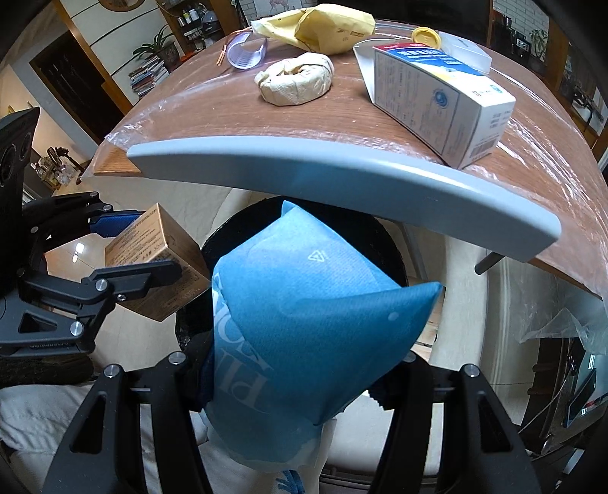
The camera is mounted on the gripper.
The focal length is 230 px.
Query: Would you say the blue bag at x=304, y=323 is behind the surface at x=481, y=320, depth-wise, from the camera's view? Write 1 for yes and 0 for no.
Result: 0
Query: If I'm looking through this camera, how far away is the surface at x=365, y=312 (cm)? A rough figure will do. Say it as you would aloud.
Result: six centimetres
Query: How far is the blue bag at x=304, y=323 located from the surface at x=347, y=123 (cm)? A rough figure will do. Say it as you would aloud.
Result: twelve centimetres
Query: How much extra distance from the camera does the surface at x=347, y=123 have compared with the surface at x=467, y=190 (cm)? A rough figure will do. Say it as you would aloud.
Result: five centimetres
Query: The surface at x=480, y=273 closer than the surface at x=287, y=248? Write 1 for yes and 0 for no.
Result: 0
